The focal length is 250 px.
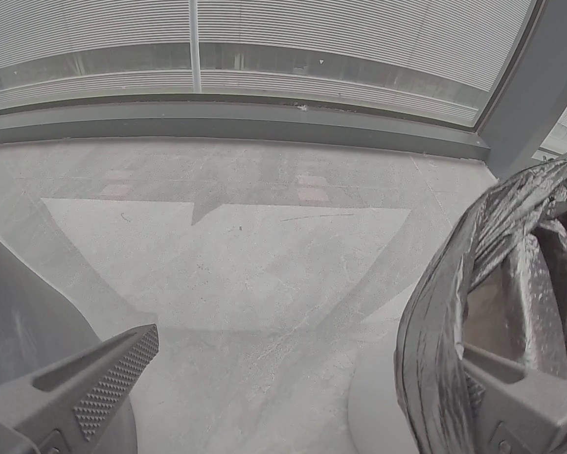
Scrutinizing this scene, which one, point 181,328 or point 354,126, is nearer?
point 181,328

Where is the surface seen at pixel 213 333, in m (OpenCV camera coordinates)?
(-0.078, 0.121, 0.271)

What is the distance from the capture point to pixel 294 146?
1.618ft

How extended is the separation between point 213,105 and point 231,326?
42.2 centimetres

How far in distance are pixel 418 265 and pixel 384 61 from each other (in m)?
0.41

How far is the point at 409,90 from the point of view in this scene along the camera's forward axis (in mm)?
499

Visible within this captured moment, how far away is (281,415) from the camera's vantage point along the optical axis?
229 mm

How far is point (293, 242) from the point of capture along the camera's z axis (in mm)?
360

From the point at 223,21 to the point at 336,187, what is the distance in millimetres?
371

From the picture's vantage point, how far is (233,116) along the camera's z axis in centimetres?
45.7

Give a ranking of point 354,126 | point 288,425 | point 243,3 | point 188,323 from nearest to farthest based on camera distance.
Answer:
point 288,425 < point 188,323 < point 243,3 < point 354,126

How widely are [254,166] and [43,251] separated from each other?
1.220 ft

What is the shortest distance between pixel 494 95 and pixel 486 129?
9.3 centimetres

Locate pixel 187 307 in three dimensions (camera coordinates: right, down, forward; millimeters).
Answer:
(-112, 96, 283)

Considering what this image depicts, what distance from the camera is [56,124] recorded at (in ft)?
1.29

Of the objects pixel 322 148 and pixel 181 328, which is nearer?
pixel 181 328

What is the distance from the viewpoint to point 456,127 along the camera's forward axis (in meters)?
0.57

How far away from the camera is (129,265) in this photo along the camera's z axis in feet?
0.98

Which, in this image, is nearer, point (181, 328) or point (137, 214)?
point (181, 328)

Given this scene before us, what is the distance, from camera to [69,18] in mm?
291

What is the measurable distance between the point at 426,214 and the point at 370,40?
14.00 inches

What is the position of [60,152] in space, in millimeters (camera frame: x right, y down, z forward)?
(-464, -144, 401)

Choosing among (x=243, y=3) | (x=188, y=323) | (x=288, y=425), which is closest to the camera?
(x=288, y=425)
